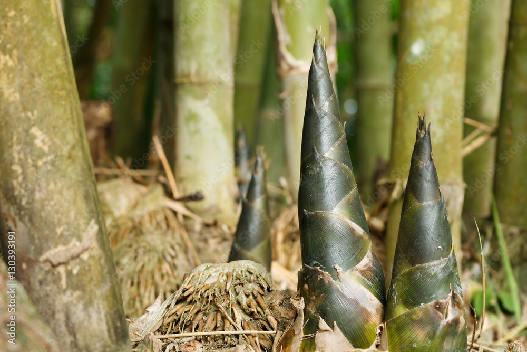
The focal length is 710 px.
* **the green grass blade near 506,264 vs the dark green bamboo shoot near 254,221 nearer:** The dark green bamboo shoot.
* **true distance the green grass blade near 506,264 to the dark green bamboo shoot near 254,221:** 0.456 m.
